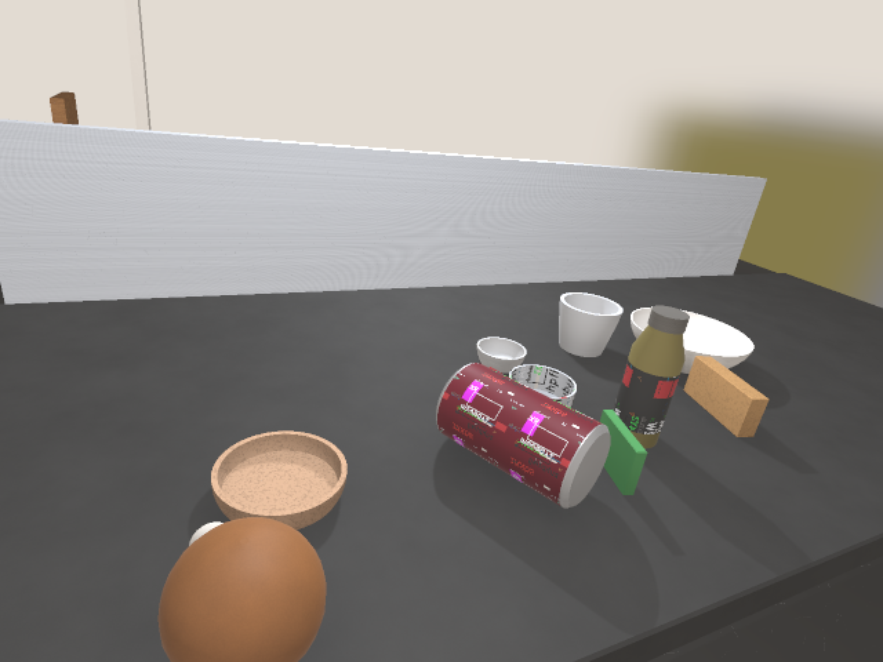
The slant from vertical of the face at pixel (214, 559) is 67 deg.
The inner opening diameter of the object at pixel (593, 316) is 64 mm.
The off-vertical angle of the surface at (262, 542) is 79 deg.
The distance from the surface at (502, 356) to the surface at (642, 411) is 176 mm.
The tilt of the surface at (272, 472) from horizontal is 0 deg.
